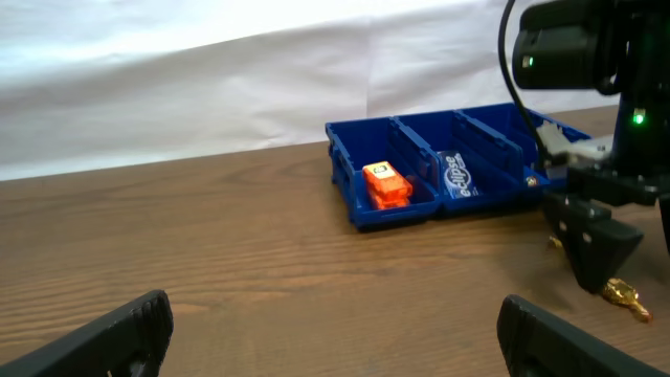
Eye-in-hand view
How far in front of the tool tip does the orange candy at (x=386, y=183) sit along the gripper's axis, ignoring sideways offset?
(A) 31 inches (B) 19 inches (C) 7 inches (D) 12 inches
(D) 12 inches

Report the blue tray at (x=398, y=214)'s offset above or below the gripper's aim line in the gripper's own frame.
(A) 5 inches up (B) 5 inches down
(B) 5 inches down

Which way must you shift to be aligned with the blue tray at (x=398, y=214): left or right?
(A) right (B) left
(A) right

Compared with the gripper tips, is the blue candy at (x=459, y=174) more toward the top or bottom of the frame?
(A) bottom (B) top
(B) top

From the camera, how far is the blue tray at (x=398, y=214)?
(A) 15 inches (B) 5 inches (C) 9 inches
(A) 15 inches

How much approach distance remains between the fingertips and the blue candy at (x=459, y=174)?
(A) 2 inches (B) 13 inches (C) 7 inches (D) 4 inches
(B) 13 inches

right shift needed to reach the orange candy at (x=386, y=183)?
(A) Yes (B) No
(A) Yes

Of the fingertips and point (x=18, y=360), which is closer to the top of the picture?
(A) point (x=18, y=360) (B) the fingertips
(B) the fingertips

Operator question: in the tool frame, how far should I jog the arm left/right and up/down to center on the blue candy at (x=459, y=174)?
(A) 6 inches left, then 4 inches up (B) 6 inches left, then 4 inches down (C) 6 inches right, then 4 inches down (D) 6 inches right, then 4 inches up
(C) 6 inches right, then 4 inches down

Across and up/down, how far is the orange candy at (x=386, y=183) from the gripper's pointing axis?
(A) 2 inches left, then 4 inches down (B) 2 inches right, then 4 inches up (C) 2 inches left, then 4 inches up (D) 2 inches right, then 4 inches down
(D) 2 inches right, then 4 inches down

